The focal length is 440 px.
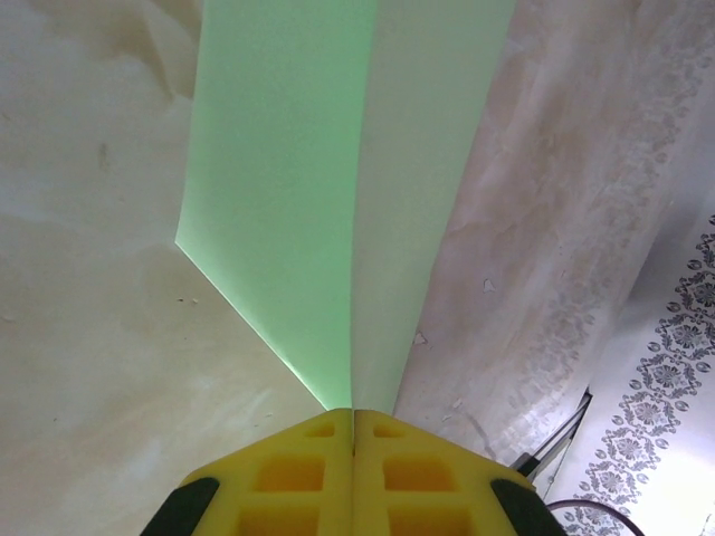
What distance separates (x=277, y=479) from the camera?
0.07 metres

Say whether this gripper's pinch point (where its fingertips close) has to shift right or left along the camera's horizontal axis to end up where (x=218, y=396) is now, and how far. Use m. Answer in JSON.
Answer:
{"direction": "left", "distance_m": 0.034}

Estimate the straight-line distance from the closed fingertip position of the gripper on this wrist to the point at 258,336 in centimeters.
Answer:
3.6

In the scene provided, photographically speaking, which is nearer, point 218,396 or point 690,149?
point 218,396

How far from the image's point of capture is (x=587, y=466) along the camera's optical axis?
25.52 inches

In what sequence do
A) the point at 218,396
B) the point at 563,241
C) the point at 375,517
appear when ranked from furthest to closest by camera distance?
1. the point at 563,241
2. the point at 218,396
3. the point at 375,517

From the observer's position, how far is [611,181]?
0.29m

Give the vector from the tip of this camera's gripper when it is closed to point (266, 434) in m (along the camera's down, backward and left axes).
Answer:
(0.014, -0.037, 0.026)

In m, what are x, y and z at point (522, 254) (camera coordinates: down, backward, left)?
(-0.009, -0.225, -0.088)

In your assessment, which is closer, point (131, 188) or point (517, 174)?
point (131, 188)

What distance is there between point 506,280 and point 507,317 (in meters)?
0.03

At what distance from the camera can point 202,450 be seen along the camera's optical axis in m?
0.11

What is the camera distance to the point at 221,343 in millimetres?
105

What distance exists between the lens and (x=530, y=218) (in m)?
0.21

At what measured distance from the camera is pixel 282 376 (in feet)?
0.41

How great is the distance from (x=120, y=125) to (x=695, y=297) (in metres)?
0.69

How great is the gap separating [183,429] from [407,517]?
6.8cm

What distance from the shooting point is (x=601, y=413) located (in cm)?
63.4

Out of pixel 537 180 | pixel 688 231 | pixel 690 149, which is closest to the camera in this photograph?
pixel 537 180

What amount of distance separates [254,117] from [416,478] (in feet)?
0.21

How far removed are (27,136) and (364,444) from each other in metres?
0.07

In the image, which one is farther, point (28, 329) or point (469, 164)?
point (469, 164)

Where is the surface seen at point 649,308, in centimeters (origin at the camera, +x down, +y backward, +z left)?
(5.0, -59.0, -40.7)

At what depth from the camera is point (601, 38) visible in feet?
0.64

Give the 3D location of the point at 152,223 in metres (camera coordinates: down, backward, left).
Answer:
(-0.009, -0.082, 0.037)

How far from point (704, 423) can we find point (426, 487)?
2.201 ft

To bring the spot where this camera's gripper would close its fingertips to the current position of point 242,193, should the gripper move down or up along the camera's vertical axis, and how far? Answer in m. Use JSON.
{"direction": "up", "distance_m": 0.046}
